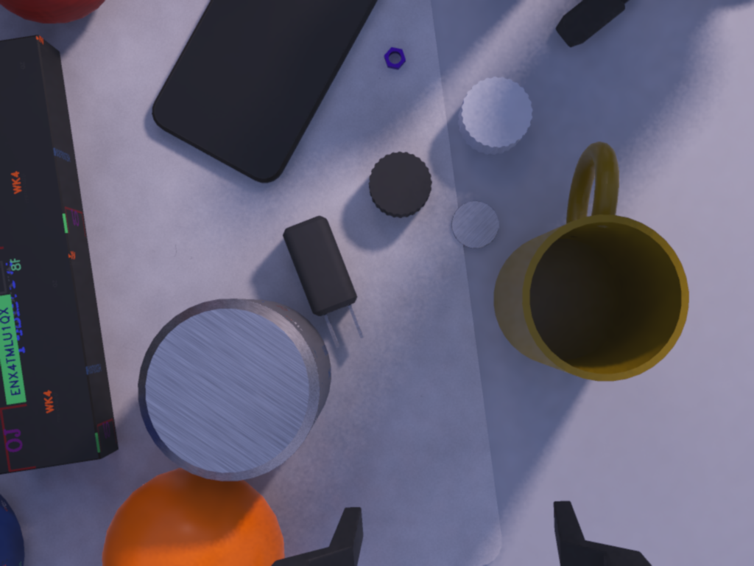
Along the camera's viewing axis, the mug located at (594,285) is 55.3 cm out.
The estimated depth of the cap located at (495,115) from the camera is 53.3 cm.
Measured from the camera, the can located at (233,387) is 44.6 cm away.
